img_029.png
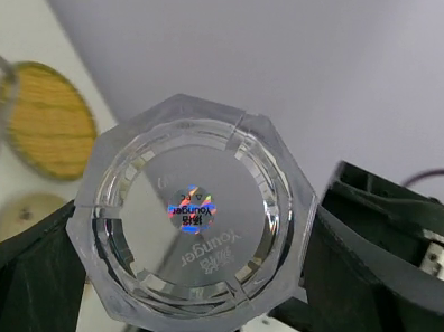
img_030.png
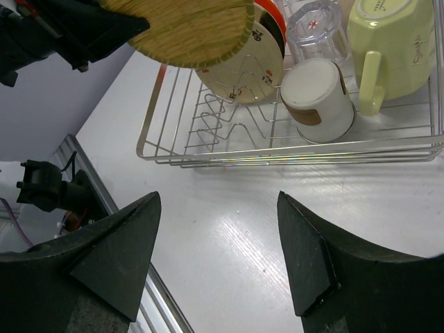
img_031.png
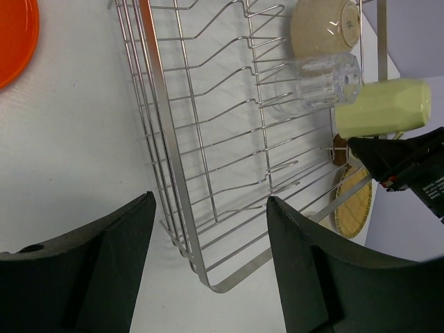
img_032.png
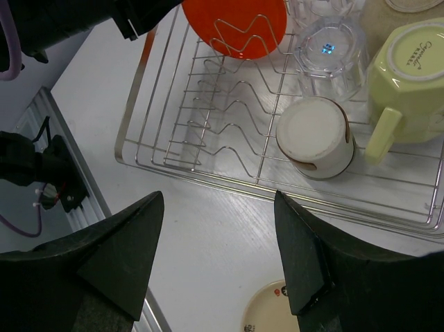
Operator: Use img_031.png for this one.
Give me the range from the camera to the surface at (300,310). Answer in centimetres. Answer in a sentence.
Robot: The surface at (300,310) is at a depth of 8.9cm.
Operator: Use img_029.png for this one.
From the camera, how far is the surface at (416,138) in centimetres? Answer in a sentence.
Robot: From the lens, the surface at (416,138) is about 74.7cm away.
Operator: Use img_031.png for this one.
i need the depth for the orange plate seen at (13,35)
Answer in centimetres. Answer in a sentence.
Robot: The camera depth at the orange plate seen at (13,35) is 21.0cm.
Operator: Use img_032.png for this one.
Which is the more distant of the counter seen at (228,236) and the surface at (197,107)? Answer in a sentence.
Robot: Comparing how far the counter seen at (228,236) and the surface at (197,107) are from the camera, the farther is the surface at (197,107).
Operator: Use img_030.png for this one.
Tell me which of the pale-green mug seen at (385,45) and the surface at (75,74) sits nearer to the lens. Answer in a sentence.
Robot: Checking the pale-green mug seen at (385,45) against the surface at (75,74), the one with less depth is the pale-green mug seen at (385,45).
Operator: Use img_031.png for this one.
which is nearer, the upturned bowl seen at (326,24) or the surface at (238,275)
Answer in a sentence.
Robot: Comparing the upturned bowl seen at (326,24) with the surface at (238,275), the nearer to the camera is the surface at (238,275).
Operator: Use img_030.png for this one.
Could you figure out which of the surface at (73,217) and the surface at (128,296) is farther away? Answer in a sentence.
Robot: Between the surface at (128,296) and the surface at (73,217), the one that lies farther from the camera is the surface at (73,217).
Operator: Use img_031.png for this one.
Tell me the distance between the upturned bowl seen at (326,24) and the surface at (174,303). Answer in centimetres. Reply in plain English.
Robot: Straight-line distance, the upturned bowl seen at (326,24) to the surface at (174,303): 42.5cm.
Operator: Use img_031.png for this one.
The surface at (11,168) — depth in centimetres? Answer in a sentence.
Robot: The camera sees the surface at (11,168) at a depth of 22.6cm.
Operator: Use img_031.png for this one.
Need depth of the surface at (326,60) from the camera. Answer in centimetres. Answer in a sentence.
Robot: The camera sees the surface at (326,60) at a depth of 32.9cm.
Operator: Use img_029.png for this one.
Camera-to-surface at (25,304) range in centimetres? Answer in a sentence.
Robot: The surface at (25,304) appears at a camera distance of 9.4cm.
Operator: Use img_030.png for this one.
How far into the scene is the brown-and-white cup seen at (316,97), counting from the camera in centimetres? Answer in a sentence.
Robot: The range from the camera to the brown-and-white cup seen at (316,97) is 28.7cm.
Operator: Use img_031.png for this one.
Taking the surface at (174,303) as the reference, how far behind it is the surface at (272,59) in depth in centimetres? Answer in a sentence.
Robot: Relative to the surface at (174,303), the surface at (272,59) is further back by 6.5cm.
